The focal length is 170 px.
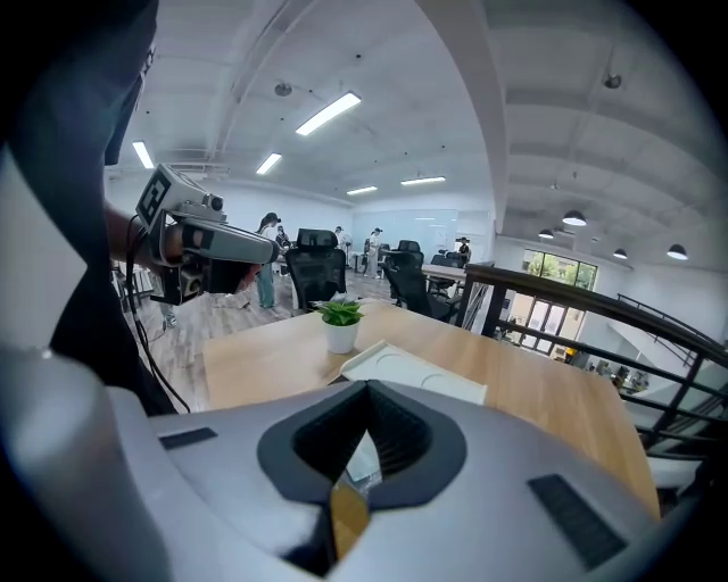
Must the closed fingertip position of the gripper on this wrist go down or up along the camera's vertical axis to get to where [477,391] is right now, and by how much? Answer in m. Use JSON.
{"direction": "down", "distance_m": 0.127}

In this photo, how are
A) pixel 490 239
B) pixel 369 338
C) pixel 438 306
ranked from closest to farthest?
pixel 369 338 < pixel 438 306 < pixel 490 239

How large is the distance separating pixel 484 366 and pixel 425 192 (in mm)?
5829

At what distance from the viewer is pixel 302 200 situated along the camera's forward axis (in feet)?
17.12

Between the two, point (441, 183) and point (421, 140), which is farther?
point (441, 183)

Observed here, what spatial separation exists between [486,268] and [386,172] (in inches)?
228.09

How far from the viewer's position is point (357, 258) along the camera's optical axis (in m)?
5.81

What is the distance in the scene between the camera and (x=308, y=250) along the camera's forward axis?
1320 mm

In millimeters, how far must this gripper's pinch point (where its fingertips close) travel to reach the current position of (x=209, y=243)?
187

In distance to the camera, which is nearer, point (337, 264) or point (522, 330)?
point (522, 330)

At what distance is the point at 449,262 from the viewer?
3977 mm

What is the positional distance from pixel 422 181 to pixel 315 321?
4774 mm

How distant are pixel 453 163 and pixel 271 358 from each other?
18.776 ft

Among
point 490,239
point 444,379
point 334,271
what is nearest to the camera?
point 444,379

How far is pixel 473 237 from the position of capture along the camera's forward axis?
4494 millimetres

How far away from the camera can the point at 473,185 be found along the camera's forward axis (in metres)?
4.09

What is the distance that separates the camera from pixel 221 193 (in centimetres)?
350.3

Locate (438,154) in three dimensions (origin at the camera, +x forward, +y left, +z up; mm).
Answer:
(3578, -1887, 3680)

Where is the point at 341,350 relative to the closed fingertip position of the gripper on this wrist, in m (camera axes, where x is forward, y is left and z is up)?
(0.374, 0.064, -0.111)

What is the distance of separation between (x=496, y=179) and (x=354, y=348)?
278.9 cm

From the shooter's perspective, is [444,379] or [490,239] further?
[490,239]

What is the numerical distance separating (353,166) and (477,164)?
11.980 feet

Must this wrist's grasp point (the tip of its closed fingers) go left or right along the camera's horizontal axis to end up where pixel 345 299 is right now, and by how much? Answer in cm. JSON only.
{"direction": "left", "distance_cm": 5.6}

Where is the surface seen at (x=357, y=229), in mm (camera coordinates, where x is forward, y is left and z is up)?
(6293, 331, 2478)

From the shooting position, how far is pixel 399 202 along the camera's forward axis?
537.6cm

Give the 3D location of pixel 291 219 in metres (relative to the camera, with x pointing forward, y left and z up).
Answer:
(5.095, 2.433, 2.422)

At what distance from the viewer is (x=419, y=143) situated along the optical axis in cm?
329.7
